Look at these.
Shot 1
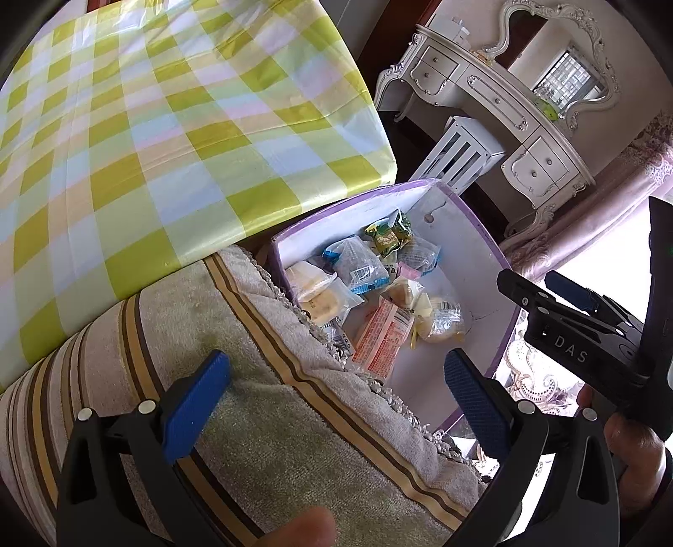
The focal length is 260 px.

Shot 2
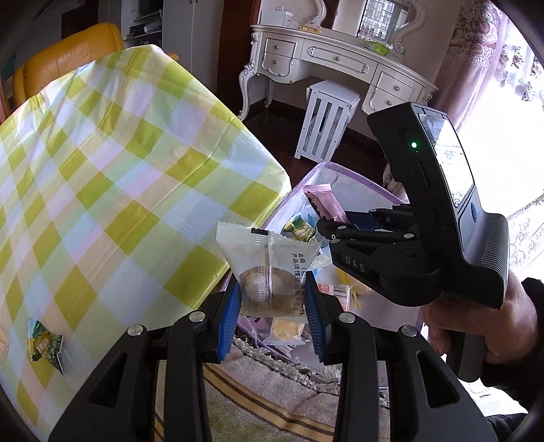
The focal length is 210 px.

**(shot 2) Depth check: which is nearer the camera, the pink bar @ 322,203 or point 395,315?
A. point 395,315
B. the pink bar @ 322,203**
B.

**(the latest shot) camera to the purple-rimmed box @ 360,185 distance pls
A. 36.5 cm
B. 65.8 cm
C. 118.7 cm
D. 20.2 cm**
A.

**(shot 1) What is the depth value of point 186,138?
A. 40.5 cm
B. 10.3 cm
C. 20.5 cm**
C.

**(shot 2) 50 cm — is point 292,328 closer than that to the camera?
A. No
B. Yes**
B.

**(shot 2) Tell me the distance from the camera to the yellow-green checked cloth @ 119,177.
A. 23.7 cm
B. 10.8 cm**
A.

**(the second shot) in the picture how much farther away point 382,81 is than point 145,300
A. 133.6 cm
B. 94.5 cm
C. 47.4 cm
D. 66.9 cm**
D.

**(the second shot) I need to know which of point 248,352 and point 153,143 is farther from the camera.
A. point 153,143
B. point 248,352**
A.

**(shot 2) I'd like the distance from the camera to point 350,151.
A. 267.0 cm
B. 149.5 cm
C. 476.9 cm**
B.

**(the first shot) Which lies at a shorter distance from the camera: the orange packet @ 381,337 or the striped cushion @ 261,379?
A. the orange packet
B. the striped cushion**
B.

